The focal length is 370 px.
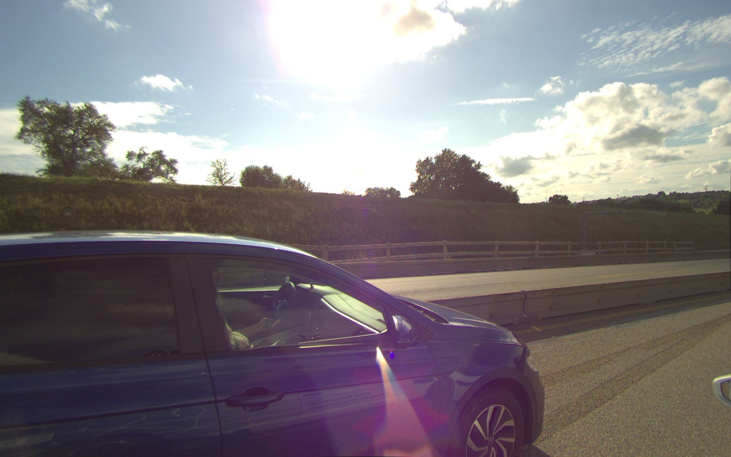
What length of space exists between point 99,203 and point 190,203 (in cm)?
869

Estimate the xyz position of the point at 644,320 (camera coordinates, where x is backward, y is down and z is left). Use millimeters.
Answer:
(-6466, 1476, -4754)

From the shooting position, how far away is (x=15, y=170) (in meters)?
47.1

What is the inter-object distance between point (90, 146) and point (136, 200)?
25859 mm

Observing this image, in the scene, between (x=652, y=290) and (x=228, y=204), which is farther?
(x=228, y=204)

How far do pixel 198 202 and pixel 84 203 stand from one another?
10812mm

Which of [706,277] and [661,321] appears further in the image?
[706,277]

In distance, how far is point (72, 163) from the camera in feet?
178

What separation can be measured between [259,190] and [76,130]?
88.2ft

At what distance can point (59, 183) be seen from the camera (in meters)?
39.8

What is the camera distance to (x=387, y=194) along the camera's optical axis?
64.6m

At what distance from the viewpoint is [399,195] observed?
65.7m

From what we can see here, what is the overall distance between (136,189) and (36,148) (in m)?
23.8

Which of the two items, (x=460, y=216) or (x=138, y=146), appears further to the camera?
(x=460, y=216)

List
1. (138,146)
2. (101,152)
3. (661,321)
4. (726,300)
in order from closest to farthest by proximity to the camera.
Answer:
(661,321) < (726,300) < (138,146) < (101,152)

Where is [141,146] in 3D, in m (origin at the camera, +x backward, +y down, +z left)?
(-50.90, -11.06, 30.82)

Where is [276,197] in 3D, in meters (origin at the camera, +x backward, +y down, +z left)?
(-51.90, -4.56, 12.66)

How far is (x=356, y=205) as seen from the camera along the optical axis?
57290mm

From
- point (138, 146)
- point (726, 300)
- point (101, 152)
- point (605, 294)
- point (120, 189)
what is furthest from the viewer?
point (101, 152)

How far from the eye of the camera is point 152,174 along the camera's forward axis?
53.1 meters

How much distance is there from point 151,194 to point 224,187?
8894 mm

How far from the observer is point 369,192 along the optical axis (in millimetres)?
74962

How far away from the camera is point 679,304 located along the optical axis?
782 centimetres
